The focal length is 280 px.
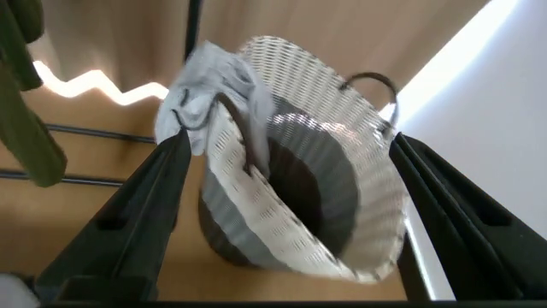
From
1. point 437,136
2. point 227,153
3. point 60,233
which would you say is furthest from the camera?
point 437,136

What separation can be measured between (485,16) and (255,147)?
0.724m

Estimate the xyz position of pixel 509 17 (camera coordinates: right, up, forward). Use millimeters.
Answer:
(588, 345, 685)

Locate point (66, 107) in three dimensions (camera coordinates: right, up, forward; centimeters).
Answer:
(-60.8, 14.1, 79.9)

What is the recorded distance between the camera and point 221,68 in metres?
0.419

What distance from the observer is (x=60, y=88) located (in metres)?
0.810

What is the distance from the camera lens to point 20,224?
2.004 feet

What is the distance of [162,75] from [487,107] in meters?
0.944

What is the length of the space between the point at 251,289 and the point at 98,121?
65.7 centimetres

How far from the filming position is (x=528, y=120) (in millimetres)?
664

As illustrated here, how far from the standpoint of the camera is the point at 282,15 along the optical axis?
30.05 inches

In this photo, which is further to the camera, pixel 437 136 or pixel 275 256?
pixel 437 136

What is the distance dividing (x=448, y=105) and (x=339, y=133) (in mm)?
426

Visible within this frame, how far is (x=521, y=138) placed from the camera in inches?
26.72

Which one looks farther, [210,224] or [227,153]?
[210,224]

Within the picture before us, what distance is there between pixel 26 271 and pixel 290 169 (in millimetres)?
677

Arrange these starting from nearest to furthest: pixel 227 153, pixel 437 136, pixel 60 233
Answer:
pixel 227 153 → pixel 60 233 → pixel 437 136

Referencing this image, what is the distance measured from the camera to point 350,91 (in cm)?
60.7

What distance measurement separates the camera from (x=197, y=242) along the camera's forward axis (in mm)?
754

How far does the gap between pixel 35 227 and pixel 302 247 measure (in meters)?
0.619

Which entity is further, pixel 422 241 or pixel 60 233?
pixel 422 241

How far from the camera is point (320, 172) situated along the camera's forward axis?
77.2 centimetres

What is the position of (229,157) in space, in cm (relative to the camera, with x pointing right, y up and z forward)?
(-7.3, -0.4, 46.2)
